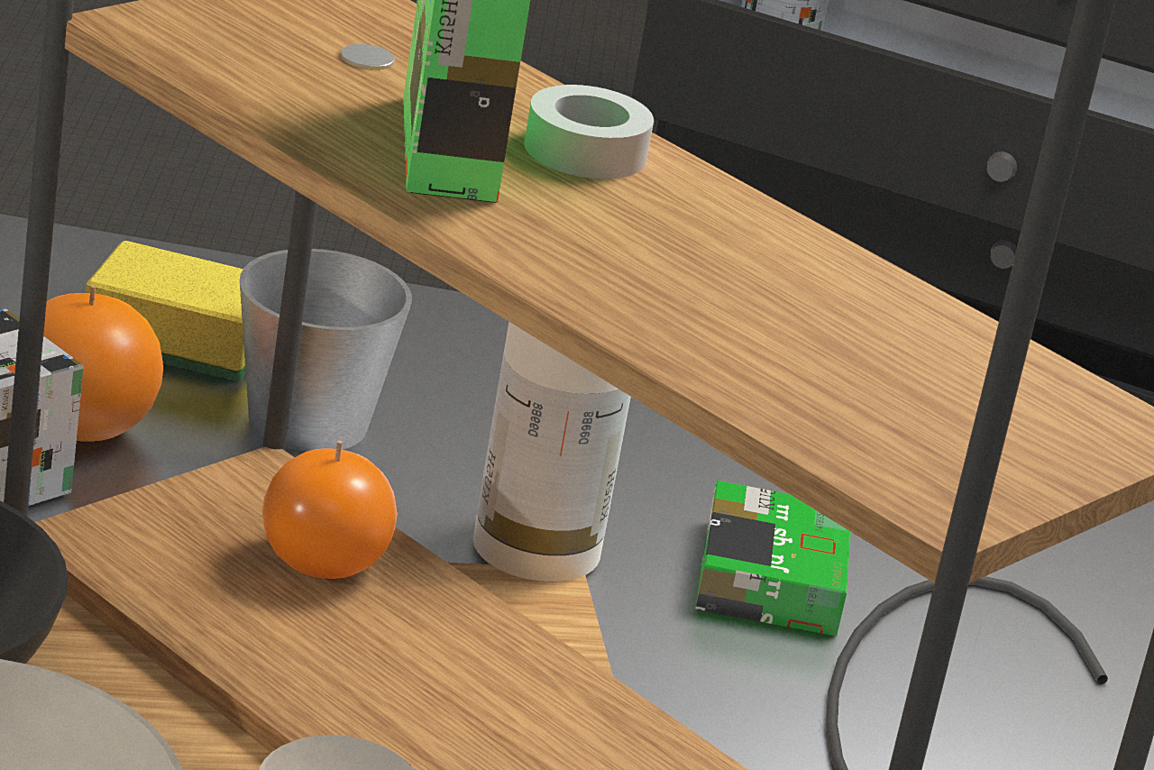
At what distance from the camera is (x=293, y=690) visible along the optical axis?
4.811ft

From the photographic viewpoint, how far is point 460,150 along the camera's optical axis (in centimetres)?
131.4

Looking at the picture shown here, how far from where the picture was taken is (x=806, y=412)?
121.0cm

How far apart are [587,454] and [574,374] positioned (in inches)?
1.82

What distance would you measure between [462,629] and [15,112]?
85.52 inches

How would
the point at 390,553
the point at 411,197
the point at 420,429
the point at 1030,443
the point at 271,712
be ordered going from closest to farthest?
the point at 1030,443 → the point at 411,197 → the point at 271,712 → the point at 390,553 → the point at 420,429

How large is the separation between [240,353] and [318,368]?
3.59 inches

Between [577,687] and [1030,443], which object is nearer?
[1030,443]

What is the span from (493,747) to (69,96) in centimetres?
230.9

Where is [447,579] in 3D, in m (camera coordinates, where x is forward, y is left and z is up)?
(1.569, 0.062, -0.093)

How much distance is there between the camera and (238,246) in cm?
338.7

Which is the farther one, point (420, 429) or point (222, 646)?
point (420, 429)

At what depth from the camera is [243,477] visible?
1.62 meters

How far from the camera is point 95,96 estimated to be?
365.9 centimetres

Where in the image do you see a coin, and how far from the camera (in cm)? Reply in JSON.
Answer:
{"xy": [367, 57], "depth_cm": 143.3}

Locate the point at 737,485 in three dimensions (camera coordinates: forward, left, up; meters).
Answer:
(1.670, -0.082, -0.051)

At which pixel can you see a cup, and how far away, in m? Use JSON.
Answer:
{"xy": [325, 354], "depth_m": 1.646}

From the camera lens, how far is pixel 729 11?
303.8 cm

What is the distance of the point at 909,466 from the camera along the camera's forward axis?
1.19 metres
